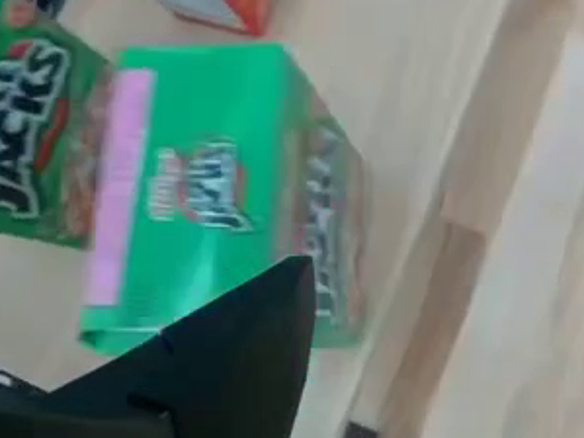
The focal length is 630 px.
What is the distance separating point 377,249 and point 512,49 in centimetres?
22.4

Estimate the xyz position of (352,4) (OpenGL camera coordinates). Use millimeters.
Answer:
(27, 96, -277)

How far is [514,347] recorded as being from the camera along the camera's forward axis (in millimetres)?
372

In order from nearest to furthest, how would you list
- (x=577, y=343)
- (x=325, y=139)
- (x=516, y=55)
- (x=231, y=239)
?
(x=231, y=239) < (x=325, y=139) < (x=577, y=343) < (x=516, y=55)

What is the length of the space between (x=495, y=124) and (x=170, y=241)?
0.999ft

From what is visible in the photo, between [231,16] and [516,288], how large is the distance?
0.768ft

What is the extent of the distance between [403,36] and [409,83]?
0.022 m

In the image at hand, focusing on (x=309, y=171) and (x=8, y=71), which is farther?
(x=8, y=71)

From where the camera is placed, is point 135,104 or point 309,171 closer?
point 135,104

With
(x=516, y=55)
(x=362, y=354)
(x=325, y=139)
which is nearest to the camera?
(x=325, y=139)

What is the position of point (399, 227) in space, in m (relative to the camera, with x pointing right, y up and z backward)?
(0.044, -0.004, -0.255)

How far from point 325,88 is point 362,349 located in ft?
0.362

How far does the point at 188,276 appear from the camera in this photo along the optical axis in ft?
0.470

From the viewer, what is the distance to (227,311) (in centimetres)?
8.7

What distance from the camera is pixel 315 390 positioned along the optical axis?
25.3 cm

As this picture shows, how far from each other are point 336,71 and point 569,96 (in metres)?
0.197

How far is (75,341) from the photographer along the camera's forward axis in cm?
28.4

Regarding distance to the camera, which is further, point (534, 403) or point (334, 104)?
point (534, 403)

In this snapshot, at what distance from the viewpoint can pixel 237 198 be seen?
0.478 ft

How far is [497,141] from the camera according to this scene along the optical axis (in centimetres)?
39.5

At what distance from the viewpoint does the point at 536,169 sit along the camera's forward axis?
0.385 meters

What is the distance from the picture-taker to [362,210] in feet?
0.837

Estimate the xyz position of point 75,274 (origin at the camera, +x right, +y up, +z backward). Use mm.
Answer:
(-89, -23, -290)
